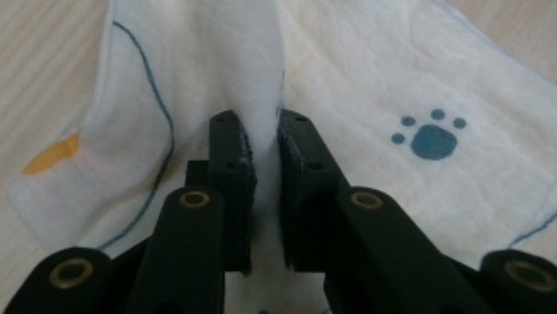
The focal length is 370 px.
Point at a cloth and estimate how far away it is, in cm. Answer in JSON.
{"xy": [273, 12], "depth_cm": 10.4}
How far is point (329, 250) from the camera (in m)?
0.077
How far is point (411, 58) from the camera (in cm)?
9.7
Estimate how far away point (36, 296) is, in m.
0.052
